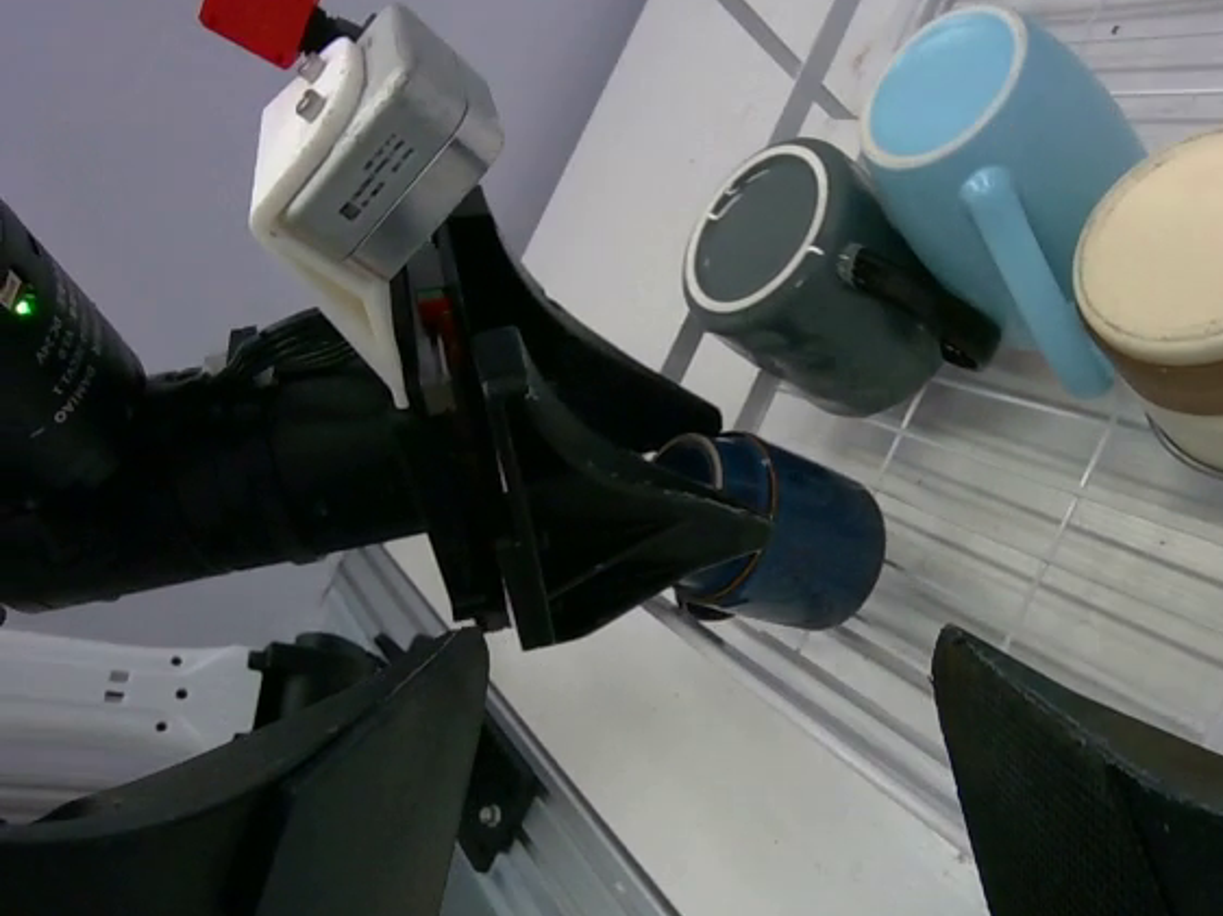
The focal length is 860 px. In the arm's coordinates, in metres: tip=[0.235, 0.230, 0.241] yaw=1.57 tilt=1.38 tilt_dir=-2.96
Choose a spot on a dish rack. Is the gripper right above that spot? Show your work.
Dish rack: at (1211, 605)
Spot straight below the gripper: (1146, 768)
Offset right in the image ≈ 0.033 m
Offset up in the image ≈ 0.053 m
Image right, in the arm's axes = (cos(yaw), sin(yaw)) = (cos(1.57), sin(1.57)) = (0.001, 1.000)
Image up, in the arm's axes = (-sin(yaw), cos(yaw)) = (-1.000, 0.001)
Move = offset right * image right + offset up * image up = 0.033 * (0.001, 1.000) + 0.053 * (-1.000, 0.001) = (-0.053, 0.033) m
Target = tip + move = (0.235, 0.230) + (-0.053, 0.033) = (0.182, 0.263) m
Length of the move = sqrt((-0.053)^2 + 0.033^2) = 0.062 m
Lined up (within 0.02 m)? 0.062 >= 0.02, so no
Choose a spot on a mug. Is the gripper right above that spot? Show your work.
Mug: at (814, 573)
Spot straight below the gripper: (1146, 768)
Offset right in the image ≈ -0.068 m
Offset up in the image ≈ 0.063 m
Image right, in the arm's axes = (cos(yaw), sin(yaw)) = (cos(1.57), sin(1.57)) = (0.001, 1.000)
Image up, in the arm's axes = (-sin(yaw), cos(yaw)) = (-1.000, 0.001)
Move = offset right * image right + offset up * image up = -0.068 * (0.001, 1.000) + 0.063 * (-1.000, 0.001) = (-0.063, -0.068) m
Target = tip + move = (0.235, 0.230) + (-0.063, -0.068) = (0.172, 0.162) m
Length of the move = sqrt((-0.063)^2 + (-0.068)^2) = 0.093 m
Lined up (within 0.02 m)? 0.093 >= 0.02, so no
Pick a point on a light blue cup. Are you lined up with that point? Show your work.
Light blue cup: at (993, 138)
Spot straight below the gripper: (1146, 768)
Offset right in the image ≈ 0.037 m (as if seen from straight overhead; perspective puts the point's pixel left of the landing spot)
Offset up in the image ≈ 0.156 m
Image right, in the arm's axes = (cos(yaw), sin(yaw)) = (cos(1.57), sin(1.57)) = (0.001, 1.000)
Image up, in the arm's axes = (-sin(yaw), cos(yaw)) = (-1.000, 0.001)
Move = offset right * image right + offset up * image up = 0.037 * (0.001, 1.000) + 0.156 * (-1.000, 0.001) = (-0.156, 0.037) m
Target = tip + move = (0.235, 0.230) + (-0.156, 0.037) = (0.079, 0.267) m
Length of the move = sqrt((-0.156)^2 + 0.037^2) = 0.160 m
Lined up (within 0.02 m)? 0.160 >= 0.02, so no
